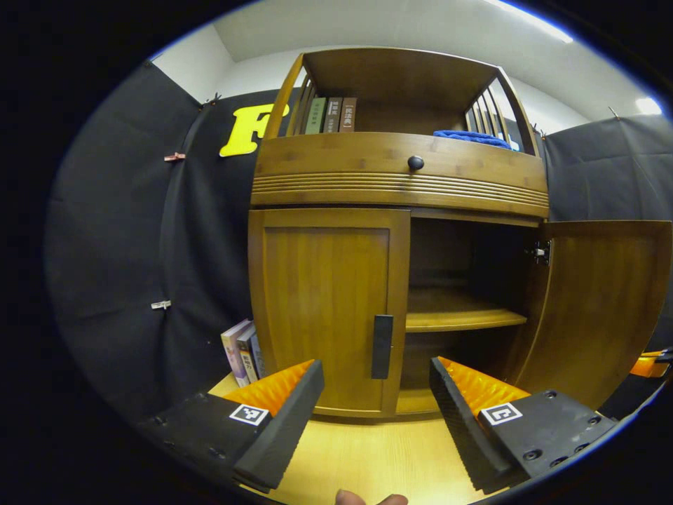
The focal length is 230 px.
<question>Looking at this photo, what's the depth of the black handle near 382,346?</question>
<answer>34.9 cm</answer>
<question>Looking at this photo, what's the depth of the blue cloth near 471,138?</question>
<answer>37.3 cm</answer>
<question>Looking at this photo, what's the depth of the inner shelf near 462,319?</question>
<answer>36.2 cm</answer>
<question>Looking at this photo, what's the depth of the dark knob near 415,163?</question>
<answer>31.4 cm</answer>
